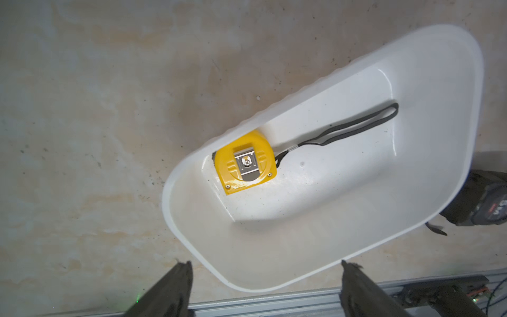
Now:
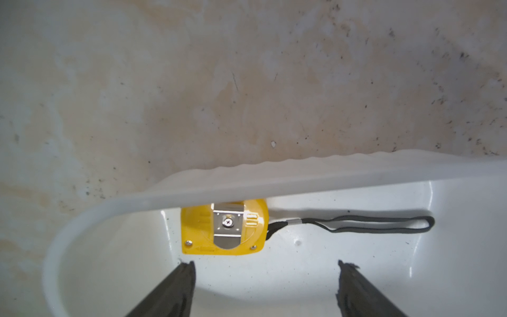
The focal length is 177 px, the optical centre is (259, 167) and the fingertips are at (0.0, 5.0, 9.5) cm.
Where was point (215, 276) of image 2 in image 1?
[253, 208]
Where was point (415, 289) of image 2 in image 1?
[401, 163]
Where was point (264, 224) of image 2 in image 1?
[271, 155]
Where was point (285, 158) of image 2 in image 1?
[270, 104]
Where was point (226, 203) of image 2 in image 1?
[240, 148]
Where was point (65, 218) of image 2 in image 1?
[147, 205]
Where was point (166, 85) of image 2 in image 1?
[172, 89]
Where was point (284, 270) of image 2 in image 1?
[299, 186]
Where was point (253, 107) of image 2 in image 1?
[234, 77]
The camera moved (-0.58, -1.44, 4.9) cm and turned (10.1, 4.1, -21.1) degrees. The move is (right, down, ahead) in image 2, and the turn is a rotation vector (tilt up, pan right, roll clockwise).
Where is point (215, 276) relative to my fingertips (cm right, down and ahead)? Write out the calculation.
In image 1: (253, 208)
Lens distortion: small, but non-square pixels can throw off triangulation
Depth by eye ≈ 15.3 cm
Right of the camera ≈ -3.8 cm
Down from the camera ≈ 8.7 cm
Offset = (right, down, depth) - fingertips = (-3.8, 8.7, 15.3) - (0.0, 5.0, 9.5) = (-3.8, 3.7, 5.8) cm
Between the fingers? no
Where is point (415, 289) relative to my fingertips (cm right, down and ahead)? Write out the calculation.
In image 1: (401, 163)
Lens distortion: small, but non-square pixels can throw off triangulation
Depth by eye ≈ 15.9 cm
Right of the camera ≈ 14.0 cm
Down from the camera ≈ 10.2 cm
Offset = (right, down, depth) - fingertips = (14.0, 10.2, 15.9) - (0.0, 5.0, 9.5) = (14.0, 5.2, 6.4) cm
Between the fingers? no
